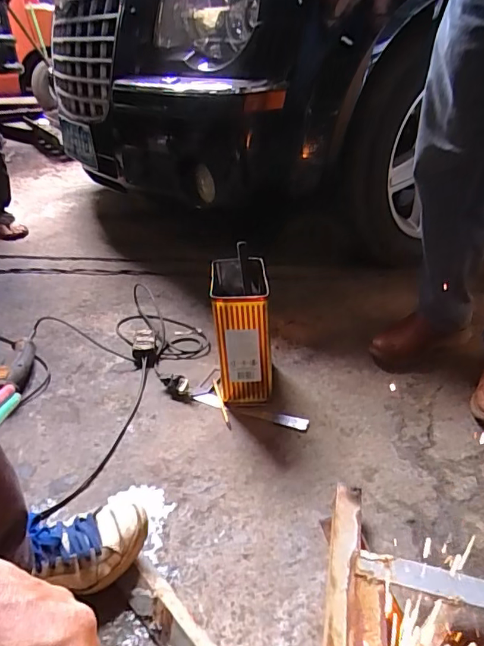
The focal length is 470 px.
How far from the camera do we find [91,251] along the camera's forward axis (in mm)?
1712

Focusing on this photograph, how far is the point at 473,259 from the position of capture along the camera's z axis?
3.358 ft

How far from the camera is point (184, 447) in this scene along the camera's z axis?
0.87 meters

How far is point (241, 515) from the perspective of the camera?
0.74 meters

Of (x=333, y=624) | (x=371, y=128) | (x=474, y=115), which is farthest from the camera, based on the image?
(x=371, y=128)

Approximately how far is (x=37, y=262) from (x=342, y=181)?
3.500ft

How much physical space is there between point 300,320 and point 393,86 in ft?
2.12

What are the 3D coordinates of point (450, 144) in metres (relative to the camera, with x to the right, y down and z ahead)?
(0.387, -0.332, 0.873)

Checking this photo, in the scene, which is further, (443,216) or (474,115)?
(443,216)

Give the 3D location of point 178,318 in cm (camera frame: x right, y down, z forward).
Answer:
(-17.2, -1.2, 127.9)

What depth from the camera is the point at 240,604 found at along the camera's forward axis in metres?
0.62

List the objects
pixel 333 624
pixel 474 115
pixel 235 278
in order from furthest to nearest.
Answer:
pixel 235 278, pixel 474 115, pixel 333 624

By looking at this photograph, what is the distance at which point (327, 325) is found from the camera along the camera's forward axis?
1.21 meters

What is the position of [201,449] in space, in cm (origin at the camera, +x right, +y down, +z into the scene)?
(-7.4, 23.1, 85.9)

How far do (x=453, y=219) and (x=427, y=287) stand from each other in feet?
0.58

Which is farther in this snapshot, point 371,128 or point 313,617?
point 371,128

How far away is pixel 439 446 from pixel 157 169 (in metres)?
1.00

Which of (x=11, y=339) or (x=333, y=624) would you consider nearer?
(x=333, y=624)

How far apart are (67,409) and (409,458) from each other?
67.4 centimetres

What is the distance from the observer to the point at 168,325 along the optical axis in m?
1.26

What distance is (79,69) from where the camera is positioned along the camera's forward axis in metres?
1.65

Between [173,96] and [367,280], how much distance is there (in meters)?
0.78

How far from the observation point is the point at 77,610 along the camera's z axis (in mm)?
258
